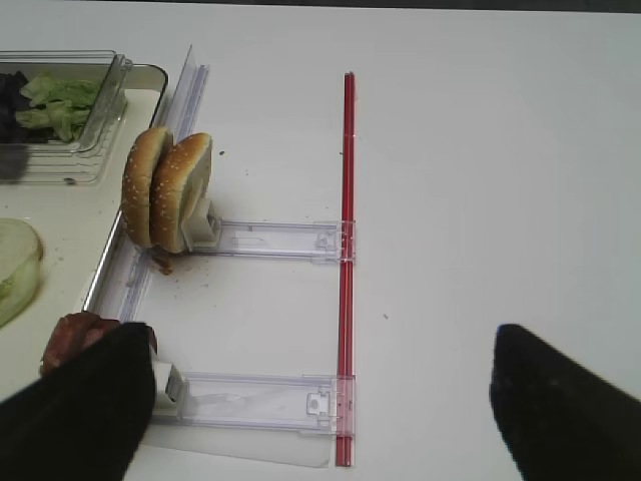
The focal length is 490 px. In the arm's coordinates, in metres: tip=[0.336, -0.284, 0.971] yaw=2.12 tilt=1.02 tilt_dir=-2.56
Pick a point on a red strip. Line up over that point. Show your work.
Red strip: at (344, 441)
Spot straight below the gripper: below the picture
Offset right in the picture ≈ 0.005 m
Offset up in the picture ≈ 0.032 m
Picture right, in the arm's axes = (cos(yaw), sin(yaw)) = (cos(2.12), sin(2.12)) = (-0.522, 0.853)
Picture up, in the arm's axes = (-sin(yaw), cos(yaw)) = (-0.853, -0.522)
Move = offset right × picture right + offset up × picture up = 0.005 × (-0.522, 0.853) + 0.032 × (-0.853, -0.522) = (-0.030, -0.012) m
New position = tip + move = (0.336, -0.284) + (-0.030, -0.012) = (0.306, -0.296) m
Length of the move = √((-0.030)² + (-0.012)²) = 0.032 m
Lined up before the move (within 0.02 m)? 0.032 ≥ 0.02, so no
